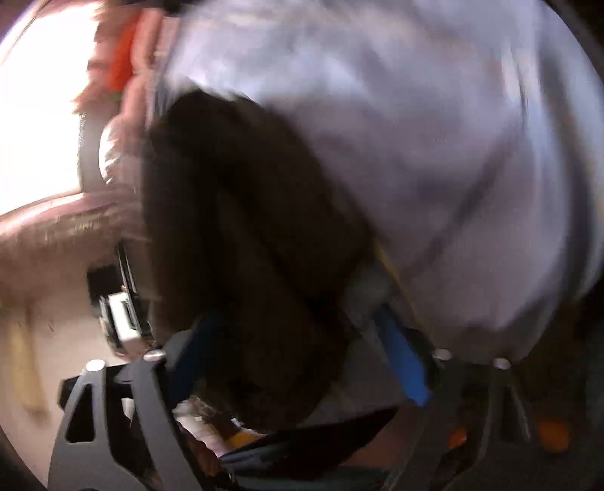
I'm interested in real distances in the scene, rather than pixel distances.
Operator: Work out how far the spot at (179, 170) is from the spot at (461, 190). Tell me briefly.
Robot: Close to 0.182 metres.
Operator: quick q: the spot at (179, 170) farther from cam than the spot at (461, 190)?
Robot: yes
Operator: Where along the depth axis is the spot at (108, 182), counting from the camera? Tell me briefly.
Robot: Its depth is about 1.034 metres.
